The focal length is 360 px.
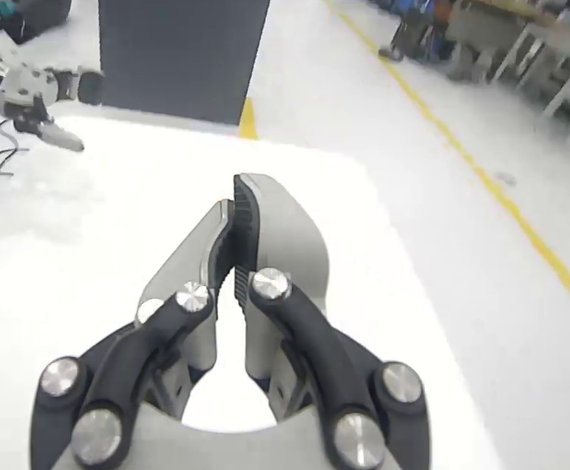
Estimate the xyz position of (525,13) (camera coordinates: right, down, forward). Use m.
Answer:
(2.554, -2.326, 3.772)

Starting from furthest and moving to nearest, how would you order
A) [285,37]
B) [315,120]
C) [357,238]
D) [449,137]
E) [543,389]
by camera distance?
[285,37]
[449,137]
[315,120]
[543,389]
[357,238]

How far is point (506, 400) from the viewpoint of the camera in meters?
1.42

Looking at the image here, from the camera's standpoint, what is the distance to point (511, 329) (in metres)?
1.69

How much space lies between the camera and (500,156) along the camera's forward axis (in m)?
3.00

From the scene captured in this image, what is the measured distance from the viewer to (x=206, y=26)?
1.50m

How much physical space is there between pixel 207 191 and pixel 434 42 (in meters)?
4.56

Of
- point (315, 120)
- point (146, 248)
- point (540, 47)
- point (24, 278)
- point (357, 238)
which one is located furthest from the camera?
point (540, 47)

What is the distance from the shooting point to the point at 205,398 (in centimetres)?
36.1

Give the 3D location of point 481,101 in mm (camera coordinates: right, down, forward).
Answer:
(2113, -1441, 3967)

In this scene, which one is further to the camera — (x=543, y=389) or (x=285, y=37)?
(x=285, y=37)

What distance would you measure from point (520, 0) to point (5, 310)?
5.28 m

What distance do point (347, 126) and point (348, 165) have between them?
2.00 metres

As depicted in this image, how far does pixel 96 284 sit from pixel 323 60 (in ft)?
11.77

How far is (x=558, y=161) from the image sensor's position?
10.812 ft

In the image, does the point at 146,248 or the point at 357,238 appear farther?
the point at 357,238

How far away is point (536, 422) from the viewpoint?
139.9 cm

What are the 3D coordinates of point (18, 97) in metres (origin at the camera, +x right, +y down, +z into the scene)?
(-0.306, -0.159, 0.340)

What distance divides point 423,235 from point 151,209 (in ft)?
5.70

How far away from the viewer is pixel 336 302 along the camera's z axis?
1.654 ft

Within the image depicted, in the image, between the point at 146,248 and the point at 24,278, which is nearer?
the point at 24,278

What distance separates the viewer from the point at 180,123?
184.2 cm

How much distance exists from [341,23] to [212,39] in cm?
385.7
